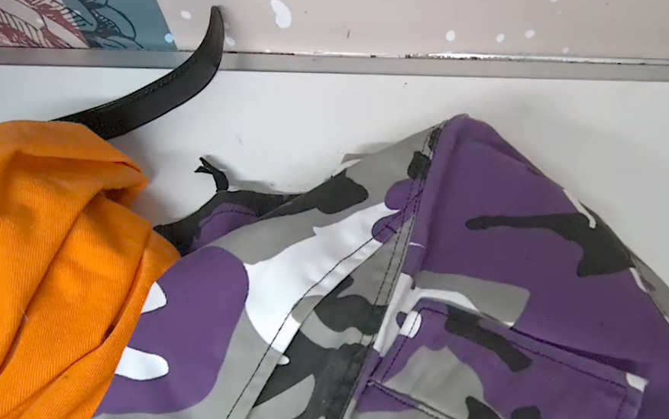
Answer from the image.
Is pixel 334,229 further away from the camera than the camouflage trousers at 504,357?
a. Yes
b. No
a
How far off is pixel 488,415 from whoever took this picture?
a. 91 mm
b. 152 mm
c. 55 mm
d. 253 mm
d
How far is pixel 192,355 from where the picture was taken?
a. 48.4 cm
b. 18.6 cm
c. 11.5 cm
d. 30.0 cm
d
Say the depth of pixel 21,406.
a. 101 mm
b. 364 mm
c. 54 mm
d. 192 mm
b
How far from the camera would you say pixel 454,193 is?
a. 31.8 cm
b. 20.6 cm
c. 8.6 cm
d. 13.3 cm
a
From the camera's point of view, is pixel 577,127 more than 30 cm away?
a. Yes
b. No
a
